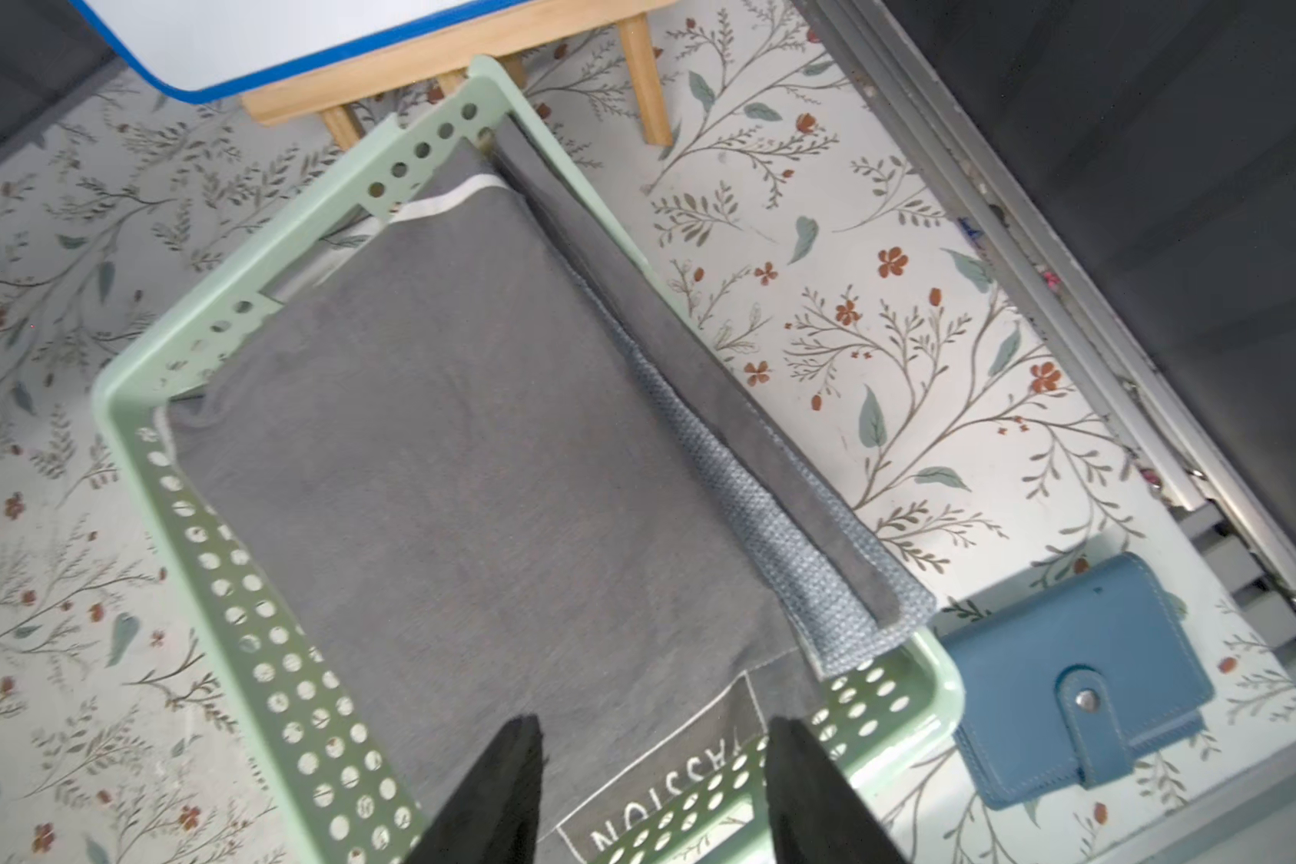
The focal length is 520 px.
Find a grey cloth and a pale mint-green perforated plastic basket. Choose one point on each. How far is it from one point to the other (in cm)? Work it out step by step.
Grey cloth: pixel (438, 458), depth ~ 23.7 cm
Pale mint-green perforated plastic basket: pixel (361, 827), depth ~ 23.8 cm
Difference across the image ~ 16.3 cm
Depth difference = 23.8 - 23.7 = 0.1 cm
Distance = sqrt(difference across the image**2 + depth difference**2) = sqrt(16.3**2 + 0.1**2) = 16.3 cm
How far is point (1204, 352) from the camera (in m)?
0.26
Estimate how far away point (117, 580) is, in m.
0.34
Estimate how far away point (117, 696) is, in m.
0.33
